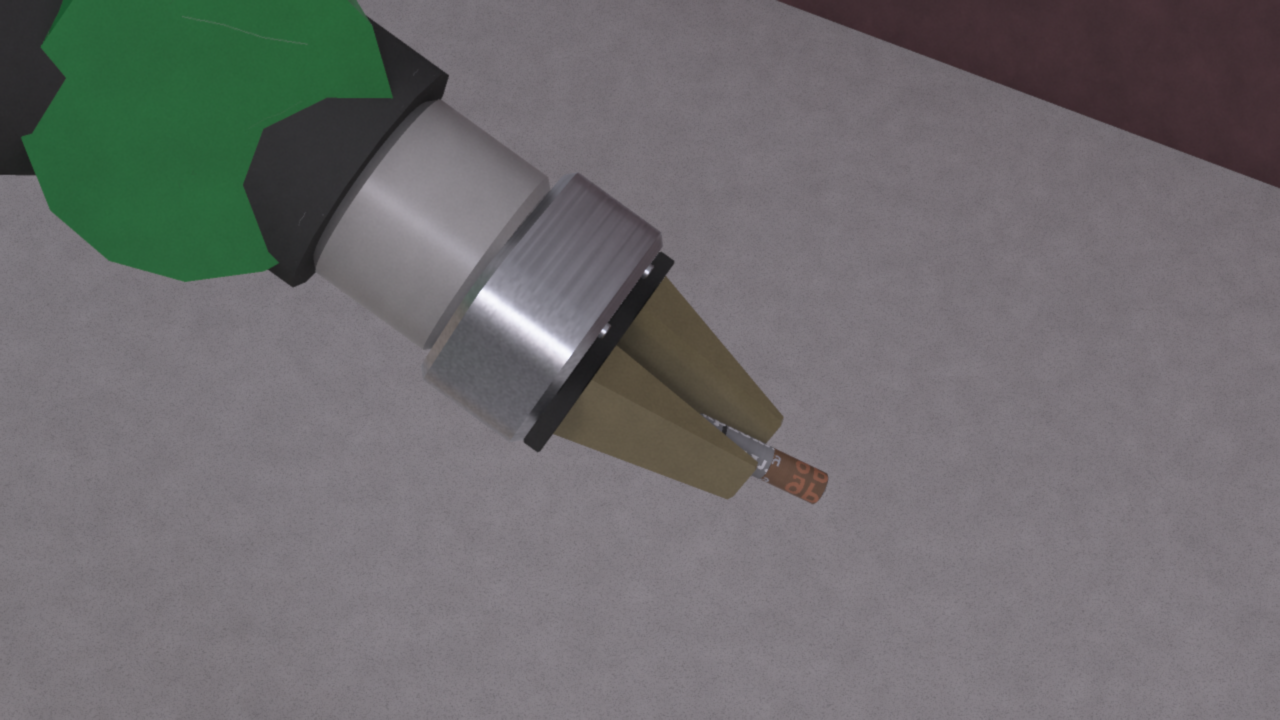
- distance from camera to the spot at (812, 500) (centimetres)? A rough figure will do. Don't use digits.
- sixty-seven centimetres
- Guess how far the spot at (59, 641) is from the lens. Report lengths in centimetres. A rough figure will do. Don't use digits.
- one hundred ninety-one centimetres
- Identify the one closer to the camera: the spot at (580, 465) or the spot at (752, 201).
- the spot at (580, 465)
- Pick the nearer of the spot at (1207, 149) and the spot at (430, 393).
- the spot at (430, 393)
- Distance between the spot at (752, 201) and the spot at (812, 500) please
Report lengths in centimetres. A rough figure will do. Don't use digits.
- two hundred five centimetres
